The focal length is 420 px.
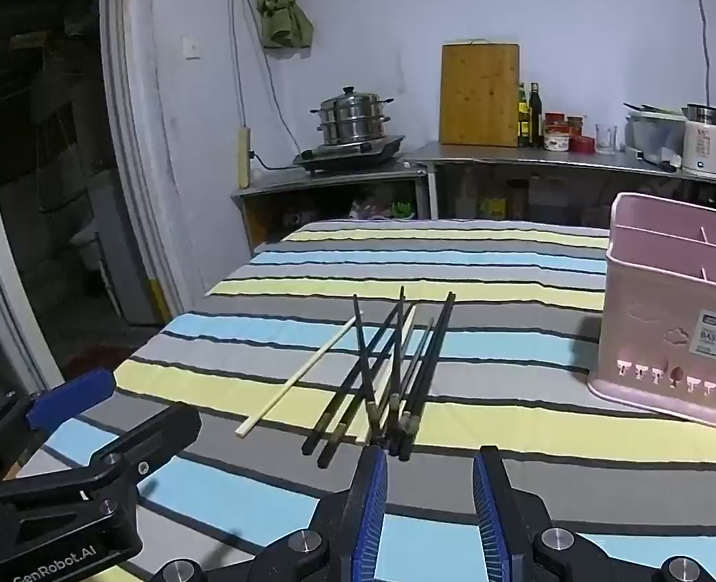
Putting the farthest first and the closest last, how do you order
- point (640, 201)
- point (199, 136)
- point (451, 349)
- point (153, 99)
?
1. point (199, 136)
2. point (153, 99)
3. point (451, 349)
4. point (640, 201)

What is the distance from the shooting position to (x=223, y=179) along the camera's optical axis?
4.858 ft

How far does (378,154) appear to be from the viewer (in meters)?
1.370

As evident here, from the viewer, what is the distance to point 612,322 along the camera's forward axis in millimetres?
253

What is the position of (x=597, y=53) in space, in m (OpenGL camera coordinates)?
(0.874, 0.991, -1.281)

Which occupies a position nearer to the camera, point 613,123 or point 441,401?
point 441,401

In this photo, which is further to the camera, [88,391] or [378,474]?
[88,391]

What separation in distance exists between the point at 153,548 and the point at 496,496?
9.71 inches

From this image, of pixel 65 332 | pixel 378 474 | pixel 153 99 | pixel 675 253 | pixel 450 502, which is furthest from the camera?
pixel 65 332

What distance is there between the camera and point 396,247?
61.9cm

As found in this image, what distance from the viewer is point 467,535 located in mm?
196

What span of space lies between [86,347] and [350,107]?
6.245 feet

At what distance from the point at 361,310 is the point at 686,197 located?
1.548 metres

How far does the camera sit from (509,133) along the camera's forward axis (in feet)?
4.866

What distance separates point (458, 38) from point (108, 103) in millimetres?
1341

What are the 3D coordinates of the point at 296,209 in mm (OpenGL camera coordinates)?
(-252, 332, -1682)

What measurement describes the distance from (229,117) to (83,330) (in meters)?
1.754

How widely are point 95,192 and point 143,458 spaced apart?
2131 mm

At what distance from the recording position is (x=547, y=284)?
44.4cm

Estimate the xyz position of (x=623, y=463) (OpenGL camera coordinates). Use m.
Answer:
(0.165, -0.105, -0.210)

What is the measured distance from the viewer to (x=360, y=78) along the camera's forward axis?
5.523 ft

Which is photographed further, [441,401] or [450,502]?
[441,401]

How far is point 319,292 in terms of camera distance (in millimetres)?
515
